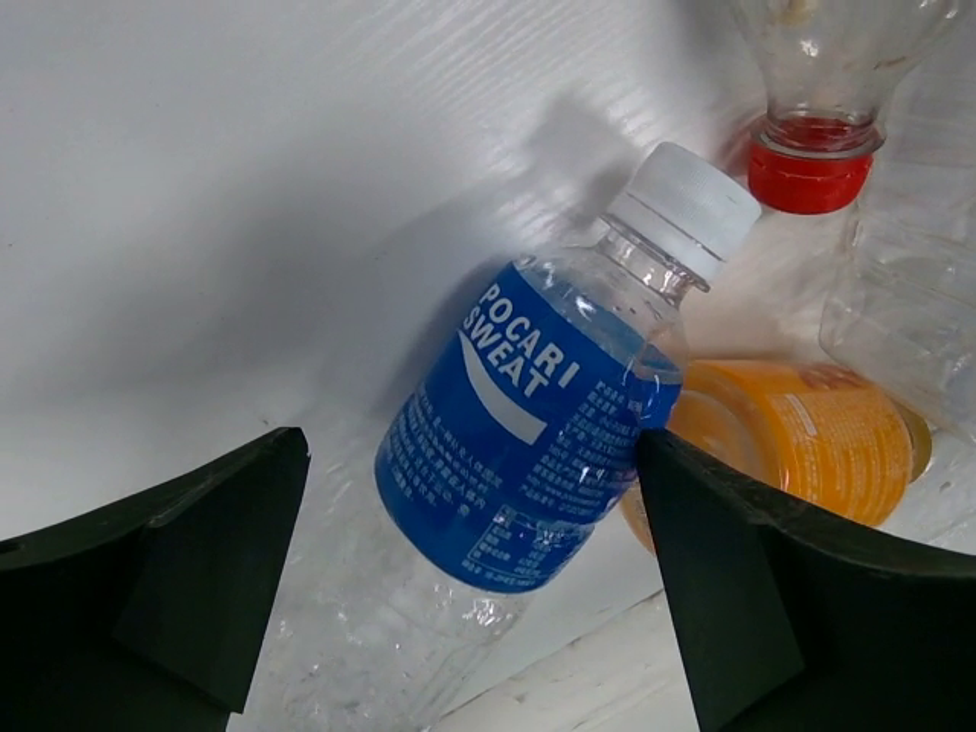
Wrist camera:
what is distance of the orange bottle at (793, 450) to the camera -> 149 mm
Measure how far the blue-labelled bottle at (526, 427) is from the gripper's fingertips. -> 22 mm
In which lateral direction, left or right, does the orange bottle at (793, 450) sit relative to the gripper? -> right
